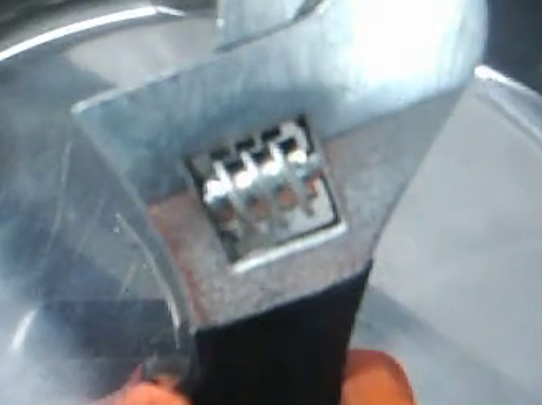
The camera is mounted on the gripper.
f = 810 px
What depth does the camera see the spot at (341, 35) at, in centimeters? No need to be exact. 9 centimeters.
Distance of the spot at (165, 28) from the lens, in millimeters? I'd say 164 millimeters.
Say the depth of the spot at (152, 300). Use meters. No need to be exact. Close to 0.16 meters.
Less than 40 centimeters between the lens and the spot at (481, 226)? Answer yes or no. yes
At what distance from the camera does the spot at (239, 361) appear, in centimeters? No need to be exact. 10 centimeters.
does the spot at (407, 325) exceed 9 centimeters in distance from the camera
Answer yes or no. yes
